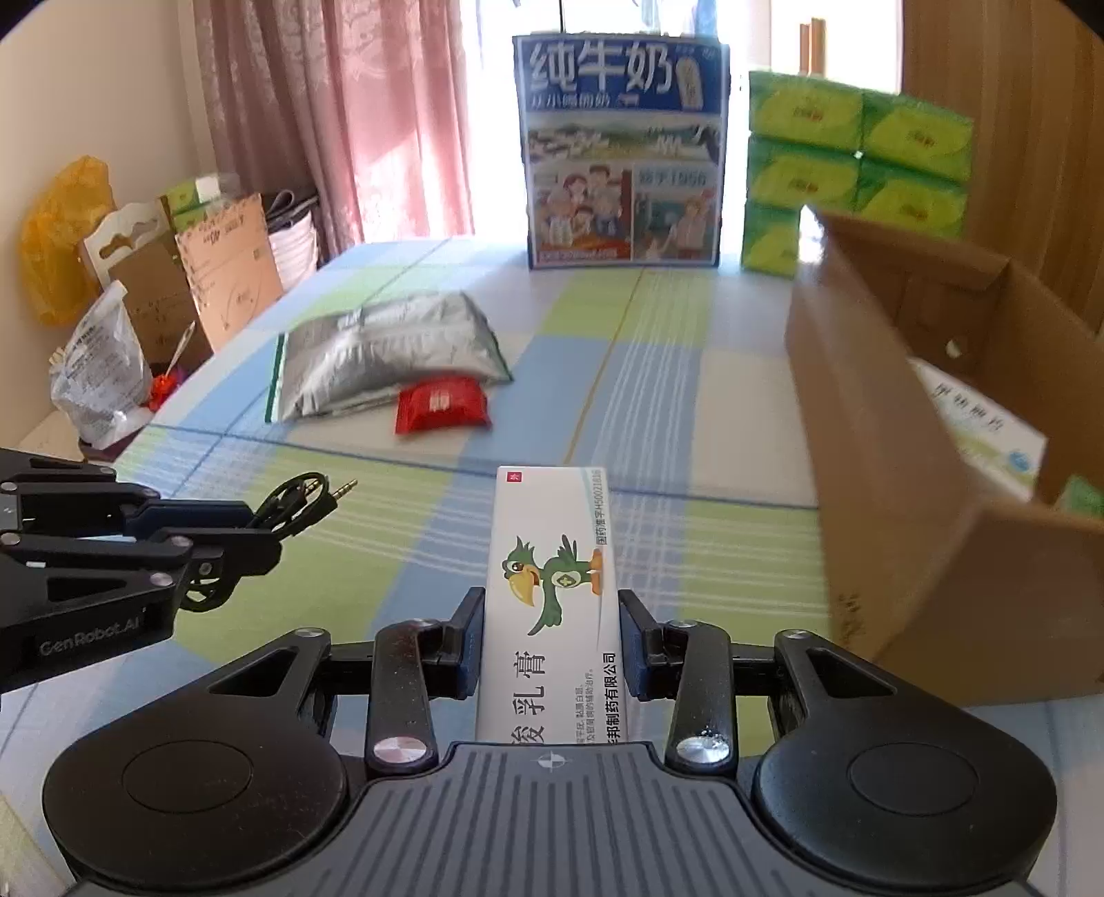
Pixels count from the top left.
[INFO] closer one (the silver foil bag, the large cardboard box seen at [975, 593]): The large cardboard box
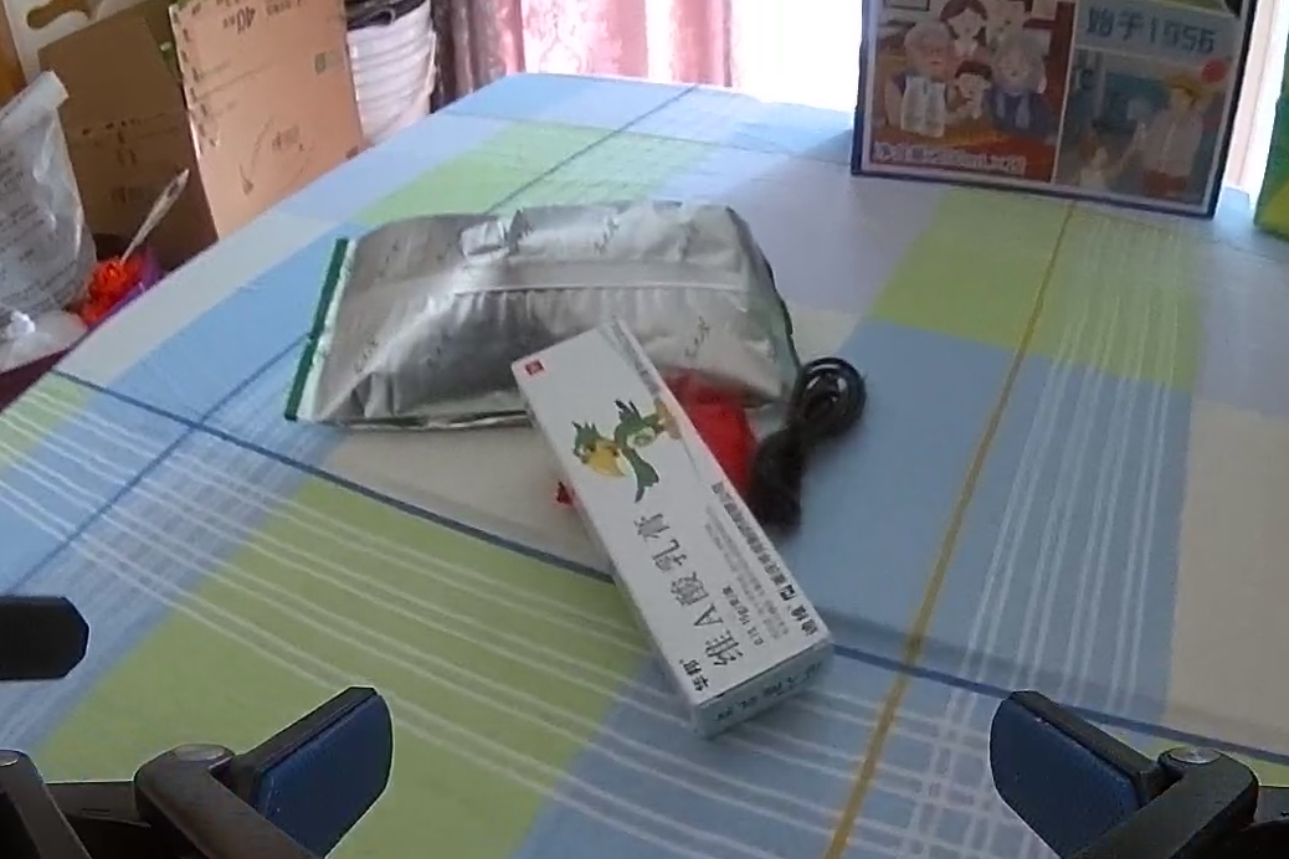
[INFO] closer one (the white pill box seen at [730, 622], the silver foil bag): The white pill box
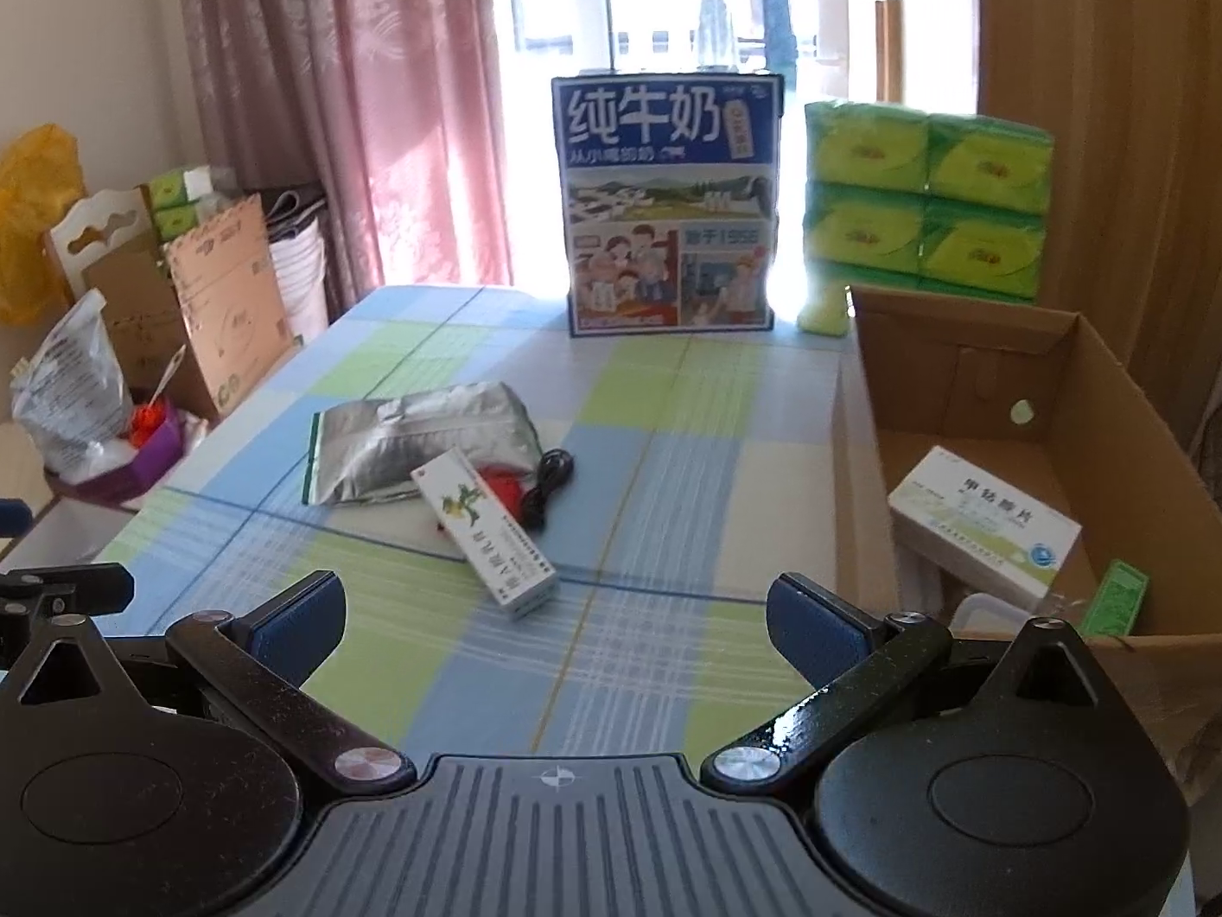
[INFO] closer one (the large cardboard box seen at [945, 372], the white pill box seen at [517, 575]): The white pill box
